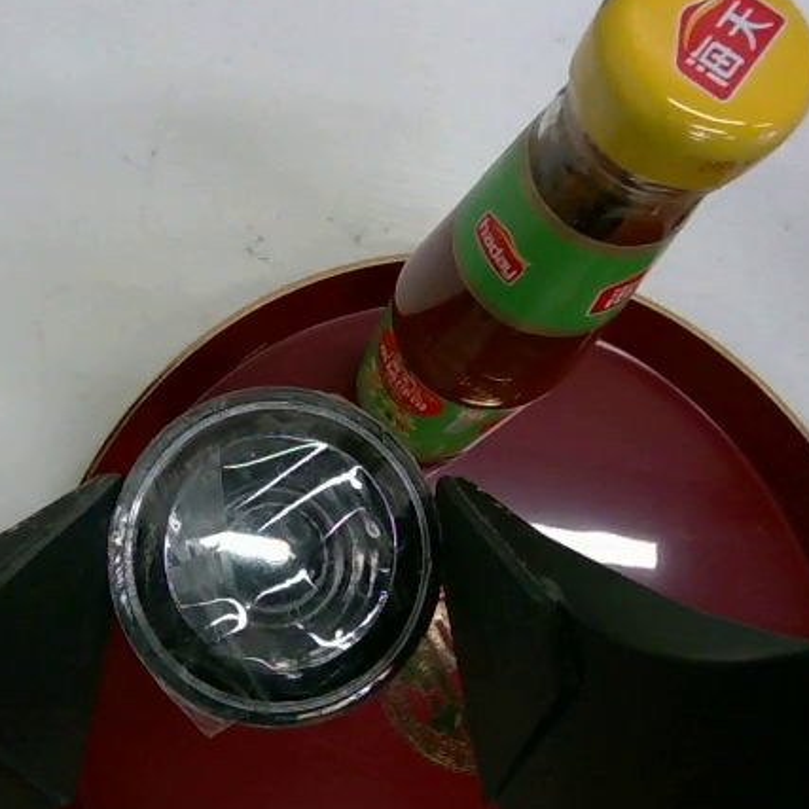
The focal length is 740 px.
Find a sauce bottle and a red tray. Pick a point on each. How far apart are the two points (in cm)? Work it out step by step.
Sauce bottle: pixel (690, 80), depth: about 10.2 cm
Red tray: pixel (662, 463), depth: about 28.9 cm
Difference in the image plane: about 11.0 cm
Depth difference = 28.9 - 10.2 = 18.7 cm
Straight-line distance = sqrt(difference in the image plane^2 + depth difference^2) = sqrt(11.0^2 + 18.7^2) = 21.7 cm
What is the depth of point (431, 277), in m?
0.177
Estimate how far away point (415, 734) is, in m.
0.256
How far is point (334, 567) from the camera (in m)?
0.138
